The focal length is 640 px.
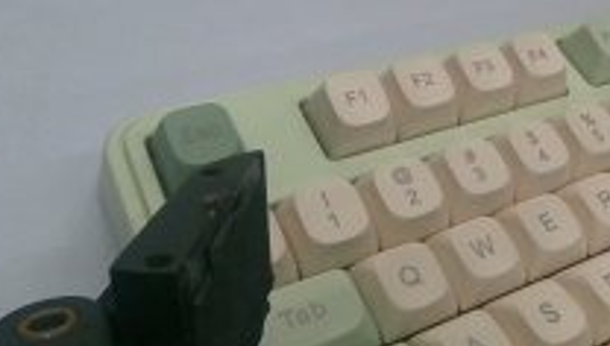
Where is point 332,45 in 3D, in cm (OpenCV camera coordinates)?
(1.1, -4.5, 22.7)

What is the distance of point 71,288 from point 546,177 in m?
0.12

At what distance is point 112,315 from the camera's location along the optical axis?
7.3cm

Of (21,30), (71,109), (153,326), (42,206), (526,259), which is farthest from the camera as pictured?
(21,30)

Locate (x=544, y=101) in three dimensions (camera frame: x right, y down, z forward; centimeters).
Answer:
(6.7, -2.0, 17.2)

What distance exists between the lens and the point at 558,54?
0.564 feet

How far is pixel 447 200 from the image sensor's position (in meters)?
0.14

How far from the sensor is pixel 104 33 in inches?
8.71

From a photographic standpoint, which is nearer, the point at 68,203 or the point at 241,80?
the point at 68,203

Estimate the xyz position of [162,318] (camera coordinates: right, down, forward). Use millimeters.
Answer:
(-15, 16, 70)

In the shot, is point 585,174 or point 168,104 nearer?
point 585,174

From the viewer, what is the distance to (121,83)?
0.21 meters

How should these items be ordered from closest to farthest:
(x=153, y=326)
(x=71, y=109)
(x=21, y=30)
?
(x=153, y=326), (x=71, y=109), (x=21, y=30)

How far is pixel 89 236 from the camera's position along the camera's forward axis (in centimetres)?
16.9

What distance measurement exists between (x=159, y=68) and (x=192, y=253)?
149 mm

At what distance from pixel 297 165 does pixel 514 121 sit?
0.06 m

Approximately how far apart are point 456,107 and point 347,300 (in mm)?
63

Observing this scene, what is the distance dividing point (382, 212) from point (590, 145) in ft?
0.20

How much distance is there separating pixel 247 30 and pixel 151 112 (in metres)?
0.08

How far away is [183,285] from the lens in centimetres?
7.0

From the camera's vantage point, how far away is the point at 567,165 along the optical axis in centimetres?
15.0

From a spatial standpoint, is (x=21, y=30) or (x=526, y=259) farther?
(x=21, y=30)

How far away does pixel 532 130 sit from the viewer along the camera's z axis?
15.4 centimetres
